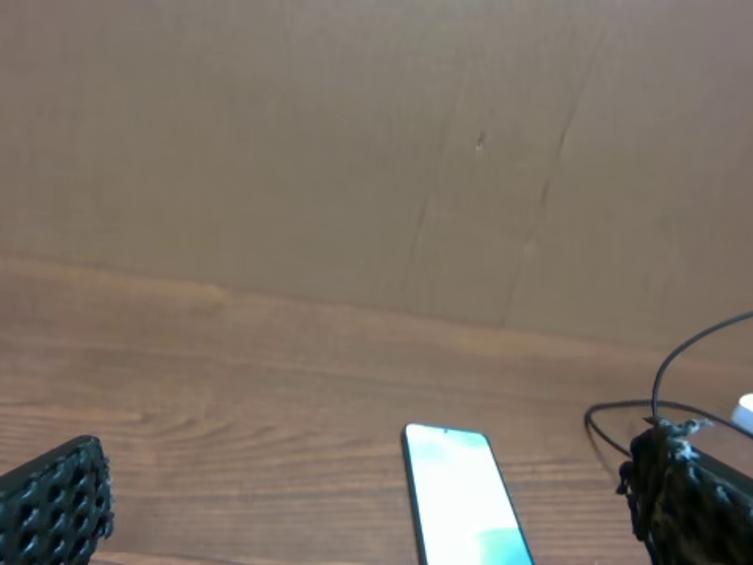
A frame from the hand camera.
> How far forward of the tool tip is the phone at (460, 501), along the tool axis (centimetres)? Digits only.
19.0
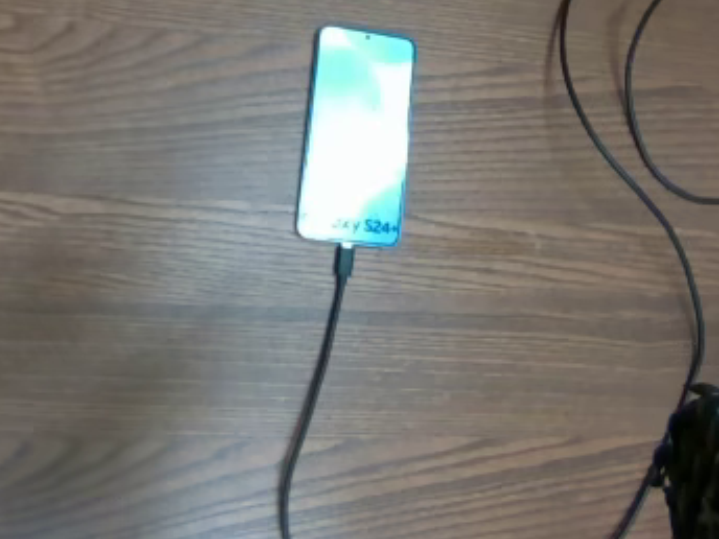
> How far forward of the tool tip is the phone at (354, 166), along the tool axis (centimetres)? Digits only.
38.1
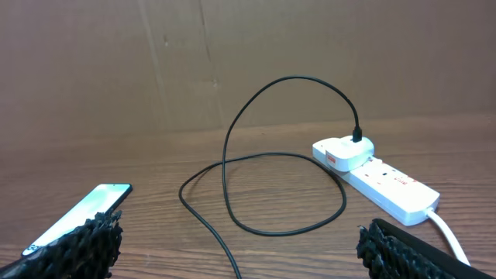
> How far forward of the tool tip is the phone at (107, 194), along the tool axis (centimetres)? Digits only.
28.2
